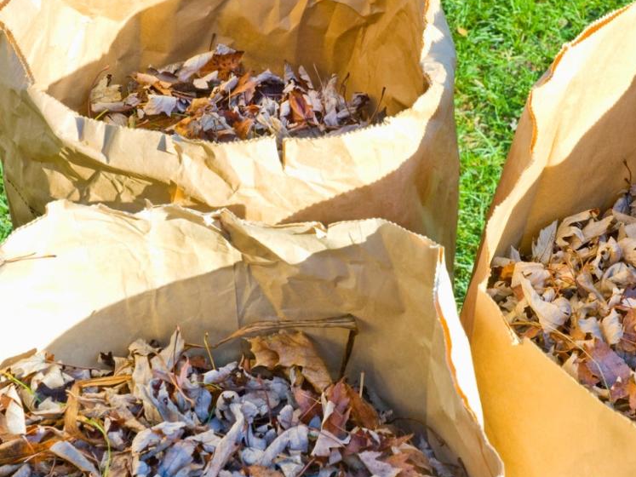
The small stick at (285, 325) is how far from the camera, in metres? 1.158 metres
